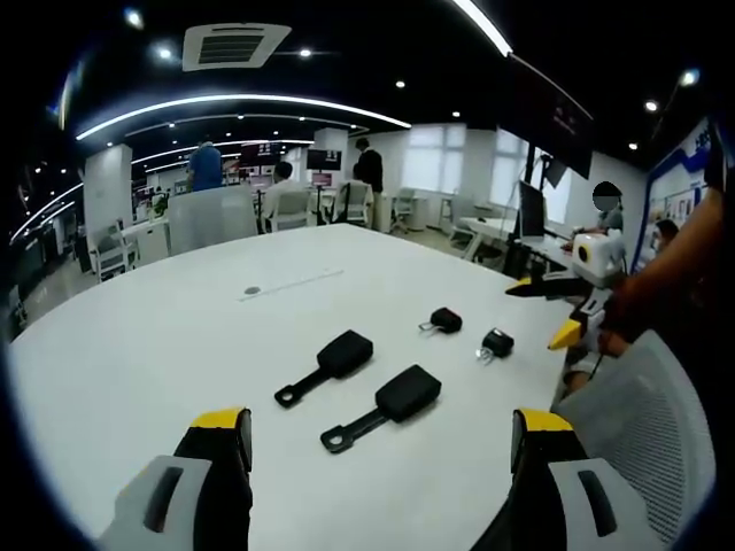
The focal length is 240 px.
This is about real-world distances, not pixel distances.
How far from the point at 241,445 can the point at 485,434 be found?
0.870 feet

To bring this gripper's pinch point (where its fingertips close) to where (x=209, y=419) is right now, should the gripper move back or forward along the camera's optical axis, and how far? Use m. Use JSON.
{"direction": "back", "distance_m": 0.043}

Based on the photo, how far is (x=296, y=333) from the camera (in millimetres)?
387

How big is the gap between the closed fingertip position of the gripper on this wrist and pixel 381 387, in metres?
0.168

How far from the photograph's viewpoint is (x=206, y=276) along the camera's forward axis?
0.562 m

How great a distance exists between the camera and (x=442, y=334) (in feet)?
1.364

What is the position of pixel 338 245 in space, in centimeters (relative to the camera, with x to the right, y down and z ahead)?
(-14.7, -17.8, 87.1)

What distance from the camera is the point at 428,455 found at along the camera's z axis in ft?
0.696

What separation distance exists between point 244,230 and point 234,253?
0.314 m

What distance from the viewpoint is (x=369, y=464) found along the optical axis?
20.1cm

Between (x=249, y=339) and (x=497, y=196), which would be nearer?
(x=249, y=339)

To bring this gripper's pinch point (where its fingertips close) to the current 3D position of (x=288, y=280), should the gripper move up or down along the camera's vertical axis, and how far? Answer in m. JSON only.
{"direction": "up", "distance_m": 0.090}

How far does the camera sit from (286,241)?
889 mm

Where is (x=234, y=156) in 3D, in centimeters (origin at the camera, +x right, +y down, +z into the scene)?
(-359.9, -343.5, 460.0)

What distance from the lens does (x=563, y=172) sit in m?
1.193

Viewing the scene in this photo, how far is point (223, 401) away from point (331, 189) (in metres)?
3.727

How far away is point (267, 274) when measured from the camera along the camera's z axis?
0.593 m

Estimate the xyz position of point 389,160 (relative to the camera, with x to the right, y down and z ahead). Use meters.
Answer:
(0.285, -3.301, 5.366)

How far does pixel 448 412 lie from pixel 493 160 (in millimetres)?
4601

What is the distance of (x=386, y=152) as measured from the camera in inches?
211.91

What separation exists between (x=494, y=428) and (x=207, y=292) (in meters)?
0.628

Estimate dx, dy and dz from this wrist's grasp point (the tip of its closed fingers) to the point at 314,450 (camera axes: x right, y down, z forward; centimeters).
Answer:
(-7.0, 10.4, 9.2)

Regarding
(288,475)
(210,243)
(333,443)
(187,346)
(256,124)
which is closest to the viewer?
(288,475)

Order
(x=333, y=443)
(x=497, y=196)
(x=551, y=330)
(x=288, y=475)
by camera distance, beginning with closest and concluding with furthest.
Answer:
(x=288, y=475) < (x=333, y=443) < (x=551, y=330) < (x=497, y=196)

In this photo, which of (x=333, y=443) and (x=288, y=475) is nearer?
(x=288, y=475)

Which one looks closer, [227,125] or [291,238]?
[291,238]

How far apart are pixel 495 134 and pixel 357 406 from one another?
4.766m
